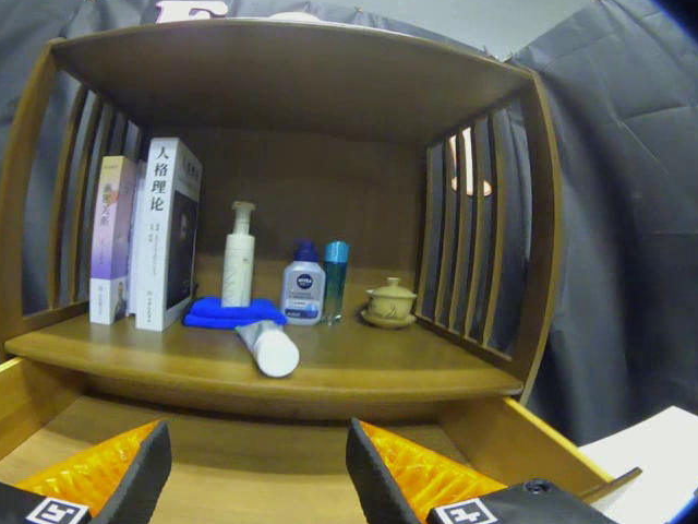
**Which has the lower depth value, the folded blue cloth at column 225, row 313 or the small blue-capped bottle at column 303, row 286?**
The folded blue cloth is the nearer one.

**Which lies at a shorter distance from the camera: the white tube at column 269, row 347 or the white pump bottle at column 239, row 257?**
The white tube is the nearer one.

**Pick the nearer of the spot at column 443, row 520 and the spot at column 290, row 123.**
The spot at column 443, row 520 is in front.

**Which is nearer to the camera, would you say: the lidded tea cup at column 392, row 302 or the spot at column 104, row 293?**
The spot at column 104, row 293.

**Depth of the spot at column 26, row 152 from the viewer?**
Roughly 231 millimetres.

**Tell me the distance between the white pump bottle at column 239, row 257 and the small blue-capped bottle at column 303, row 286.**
~106 millimetres

